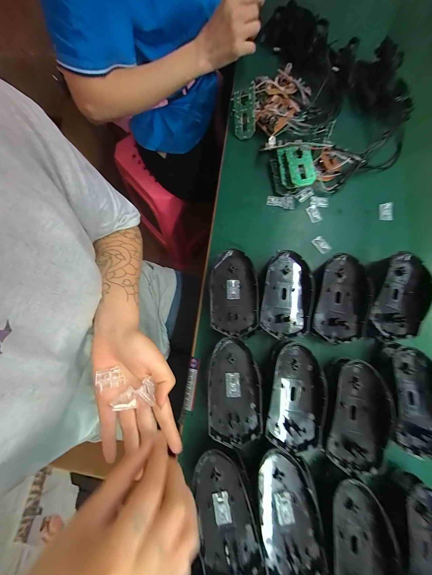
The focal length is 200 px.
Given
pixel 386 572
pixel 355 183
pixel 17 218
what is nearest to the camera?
pixel 17 218

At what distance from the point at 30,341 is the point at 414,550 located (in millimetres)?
428

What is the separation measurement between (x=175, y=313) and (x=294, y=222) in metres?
0.28

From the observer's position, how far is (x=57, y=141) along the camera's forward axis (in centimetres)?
19.2

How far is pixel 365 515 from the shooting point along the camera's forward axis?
21.2cm

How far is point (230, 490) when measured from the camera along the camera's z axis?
0.22 metres

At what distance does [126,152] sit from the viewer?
0.66 meters

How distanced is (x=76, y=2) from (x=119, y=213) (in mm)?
253

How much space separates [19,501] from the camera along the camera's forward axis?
2.031 feet

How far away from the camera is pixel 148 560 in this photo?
0.13m

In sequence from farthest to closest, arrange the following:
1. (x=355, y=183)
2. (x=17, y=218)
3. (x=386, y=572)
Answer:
(x=355, y=183), (x=386, y=572), (x=17, y=218)

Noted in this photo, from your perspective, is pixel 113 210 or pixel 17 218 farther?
pixel 113 210

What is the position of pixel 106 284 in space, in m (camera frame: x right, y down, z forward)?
(-0.151, -0.004, 0.281)

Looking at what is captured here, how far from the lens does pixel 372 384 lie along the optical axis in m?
0.24

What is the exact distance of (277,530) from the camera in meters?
0.21

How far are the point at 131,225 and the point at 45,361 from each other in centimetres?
22.8

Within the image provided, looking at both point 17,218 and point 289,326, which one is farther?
point 289,326

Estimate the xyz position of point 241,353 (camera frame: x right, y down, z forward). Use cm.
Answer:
(3.2, 8.3, 25.5)

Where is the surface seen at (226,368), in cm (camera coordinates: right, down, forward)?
(1.2, 10.1, 25.3)

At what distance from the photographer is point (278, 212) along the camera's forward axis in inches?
12.79

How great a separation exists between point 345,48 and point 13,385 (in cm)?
70.8

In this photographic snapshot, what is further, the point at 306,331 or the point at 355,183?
the point at 355,183

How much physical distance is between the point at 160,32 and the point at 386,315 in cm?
55.8
